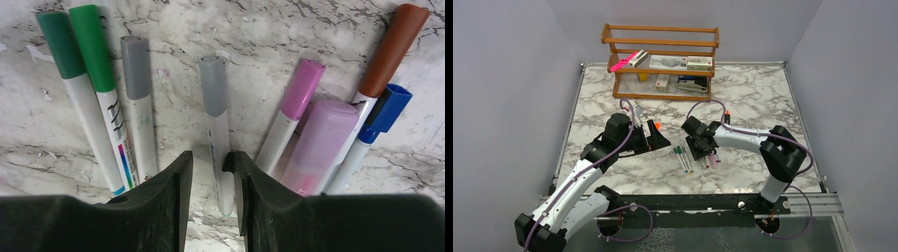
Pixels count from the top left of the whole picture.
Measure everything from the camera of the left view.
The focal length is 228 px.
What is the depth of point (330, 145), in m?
0.124
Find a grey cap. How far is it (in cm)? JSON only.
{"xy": [136, 68], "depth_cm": 11.5}
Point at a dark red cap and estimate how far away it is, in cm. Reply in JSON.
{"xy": [391, 50], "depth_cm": 10.2}
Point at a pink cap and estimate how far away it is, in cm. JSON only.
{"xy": [302, 89], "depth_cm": 11.6}
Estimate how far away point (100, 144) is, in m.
0.142
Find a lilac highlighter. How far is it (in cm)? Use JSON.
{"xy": [325, 142], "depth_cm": 12.3}
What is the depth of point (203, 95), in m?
0.124
